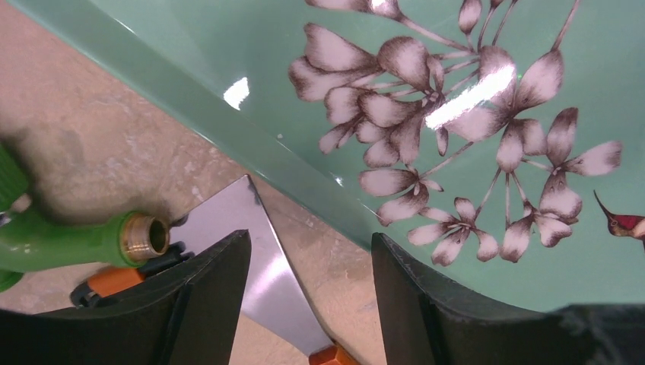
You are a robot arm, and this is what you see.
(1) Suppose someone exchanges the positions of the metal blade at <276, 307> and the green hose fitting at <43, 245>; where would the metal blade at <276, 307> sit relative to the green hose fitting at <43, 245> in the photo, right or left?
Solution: left
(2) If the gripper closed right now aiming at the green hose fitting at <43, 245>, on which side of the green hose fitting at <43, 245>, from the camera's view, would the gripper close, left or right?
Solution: right
